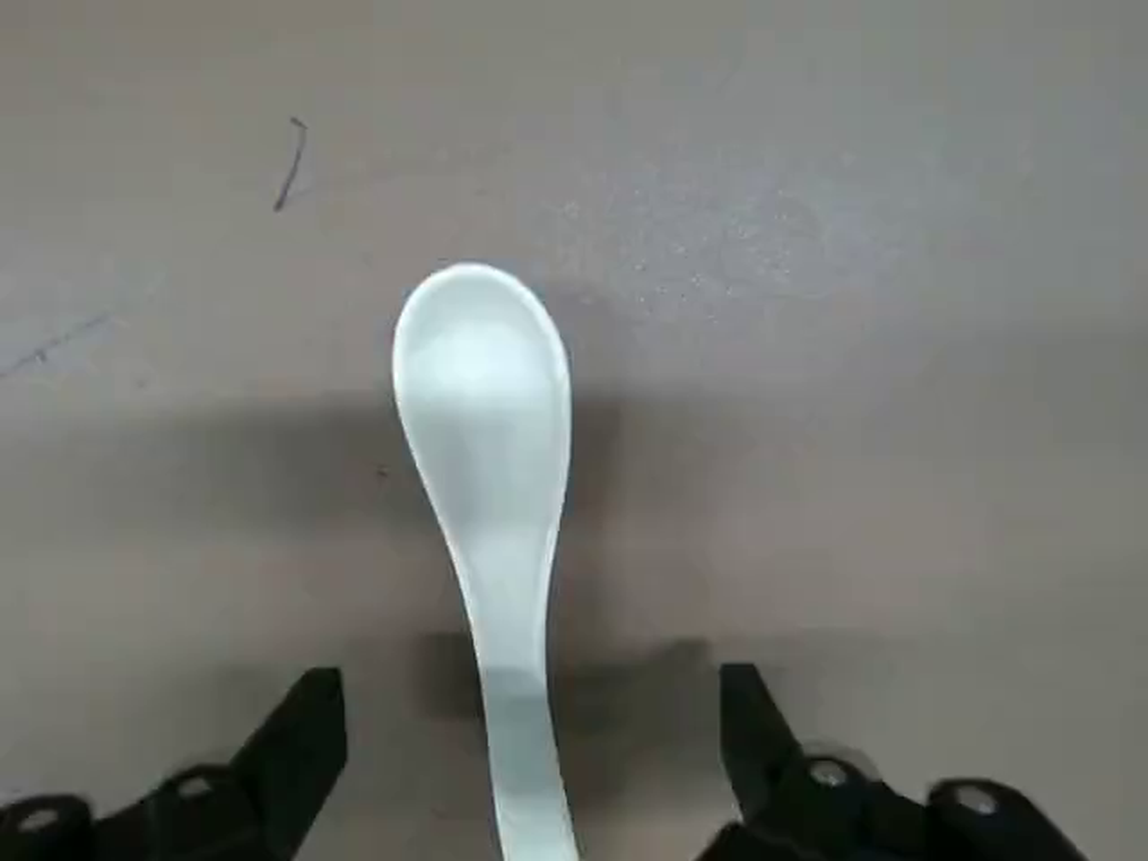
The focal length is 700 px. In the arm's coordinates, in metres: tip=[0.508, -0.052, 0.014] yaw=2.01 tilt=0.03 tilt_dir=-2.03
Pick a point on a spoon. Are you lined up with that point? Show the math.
Spoon: at (479, 372)
Spot straight below the gripper: (538, 676)
Gap right in the picture ≈ -0.011 m
Gap up in the picture ≈ 0.069 m
Picture right, in the arm's axes = (cos(yaw), sin(yaw)) = (cos(2.01), sin(2.01)) = (-0.425, 0.905)
Picture up, in the arm's axes = (-sin(yaw), cos(yaw)) = (-0.905, -0.425)
Move = gap right × picture right + gap up × picture up = -0.011 × (-0.425, 0.905) + 0.069 × (-0.905, -0.425) = (-0.058, -0.039) m
Target = tip + move = (0.508, -0.052) + (-0.058, -0.039) = (0.450, -0.091) m
Distance to move = √((-0.058)² + (-0.039)²) = 0.070 m
Lined up (within 0.02 m)? 0.070 ≥ 0.02, so no
